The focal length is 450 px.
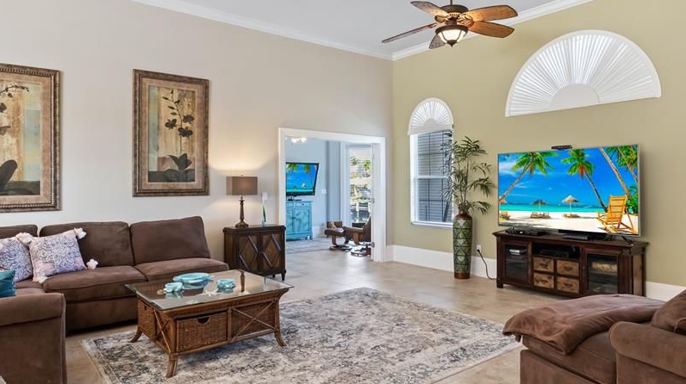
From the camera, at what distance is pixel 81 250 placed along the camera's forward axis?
4515 millimetres

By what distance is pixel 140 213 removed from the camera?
5.29 metres

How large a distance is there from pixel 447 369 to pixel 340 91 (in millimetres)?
4955

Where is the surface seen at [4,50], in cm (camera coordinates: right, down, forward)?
(-334, -140, 456)

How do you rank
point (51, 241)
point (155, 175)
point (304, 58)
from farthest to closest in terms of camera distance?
point (304, 58)
point (155, 175)
point (51, 241)

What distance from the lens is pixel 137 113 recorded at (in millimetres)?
5271

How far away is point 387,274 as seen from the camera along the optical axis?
21.5ft

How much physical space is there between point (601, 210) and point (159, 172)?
5.06 m

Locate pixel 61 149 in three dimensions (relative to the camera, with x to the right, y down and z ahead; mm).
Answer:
(-2960, -447, 4828)

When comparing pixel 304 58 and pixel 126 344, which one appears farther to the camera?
pixel 304 58

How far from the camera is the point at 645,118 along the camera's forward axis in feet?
15.5

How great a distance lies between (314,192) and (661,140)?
7.65 meters

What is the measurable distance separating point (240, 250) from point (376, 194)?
2801 mm

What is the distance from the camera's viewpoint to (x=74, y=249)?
428 centimetres

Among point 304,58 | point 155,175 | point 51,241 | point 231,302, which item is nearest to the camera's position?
point 231,302

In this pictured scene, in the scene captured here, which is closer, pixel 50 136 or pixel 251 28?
pixel 50 136

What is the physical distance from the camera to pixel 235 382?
2.91 m

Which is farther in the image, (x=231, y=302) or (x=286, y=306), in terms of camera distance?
(x=286, y=306)

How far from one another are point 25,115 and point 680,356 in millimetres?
5583

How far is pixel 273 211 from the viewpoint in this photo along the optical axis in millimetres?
6407

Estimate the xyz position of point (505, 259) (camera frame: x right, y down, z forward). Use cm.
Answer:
(204, 85, 557)

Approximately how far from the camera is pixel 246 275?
407 centimetres

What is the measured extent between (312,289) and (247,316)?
229 cm
